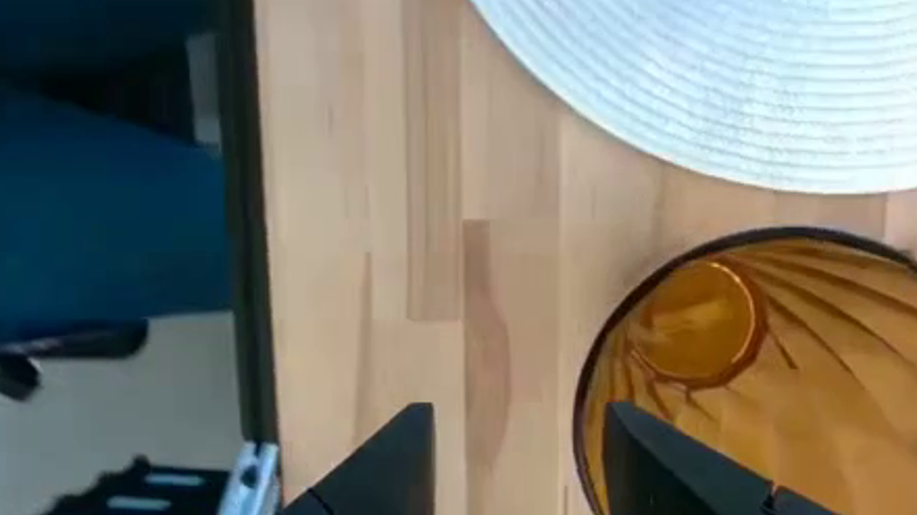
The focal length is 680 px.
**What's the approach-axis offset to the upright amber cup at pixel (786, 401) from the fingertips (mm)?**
170 millimetres

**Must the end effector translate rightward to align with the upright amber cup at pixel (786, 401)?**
Yes

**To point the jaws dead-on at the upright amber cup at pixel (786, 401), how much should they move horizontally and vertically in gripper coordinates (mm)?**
128 millimetres to the right; 80 millimetres down

